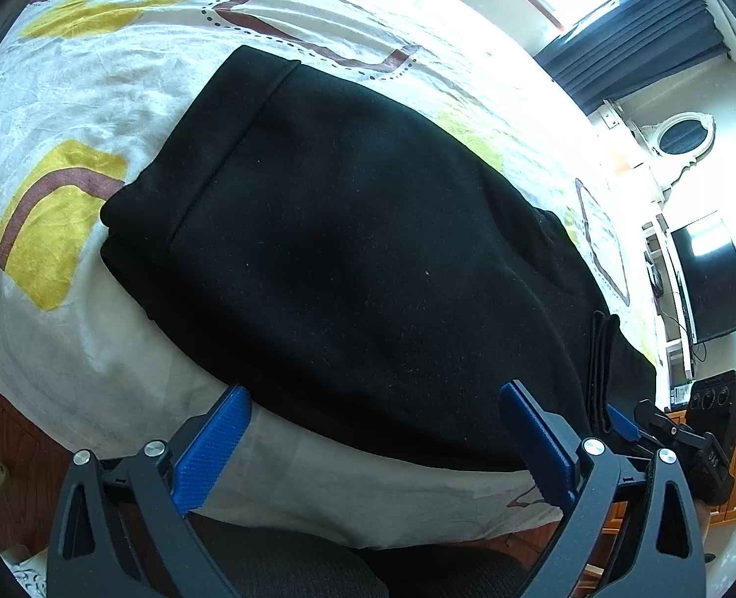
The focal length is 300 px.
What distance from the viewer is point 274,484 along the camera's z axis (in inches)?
4.53

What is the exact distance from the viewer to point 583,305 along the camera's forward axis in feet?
0.840

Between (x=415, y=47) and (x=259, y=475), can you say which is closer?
(x=259, y=475)

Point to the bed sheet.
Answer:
[81, 103]

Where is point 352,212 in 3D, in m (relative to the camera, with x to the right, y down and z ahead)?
(-0.007, -0.040, 0.137)

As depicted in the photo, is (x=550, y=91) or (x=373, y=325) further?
(x=550, y=91)

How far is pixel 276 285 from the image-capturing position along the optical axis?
0.114 metres

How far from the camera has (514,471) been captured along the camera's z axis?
16.6 cm

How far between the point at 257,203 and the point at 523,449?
0.137 m

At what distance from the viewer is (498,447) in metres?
0.145

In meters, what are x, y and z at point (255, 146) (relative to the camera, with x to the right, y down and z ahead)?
(-0.053, -0.071, 0.123)

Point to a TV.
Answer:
(712, 281)

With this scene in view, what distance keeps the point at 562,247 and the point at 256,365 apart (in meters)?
0.294

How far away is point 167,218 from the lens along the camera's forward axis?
0.095m

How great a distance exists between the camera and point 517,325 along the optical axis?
17.8 centimetres

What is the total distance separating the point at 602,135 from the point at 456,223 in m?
3.172

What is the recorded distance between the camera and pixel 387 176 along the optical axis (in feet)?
0.501

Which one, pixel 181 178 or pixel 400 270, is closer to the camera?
pixel 181 178

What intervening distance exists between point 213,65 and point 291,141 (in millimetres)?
114
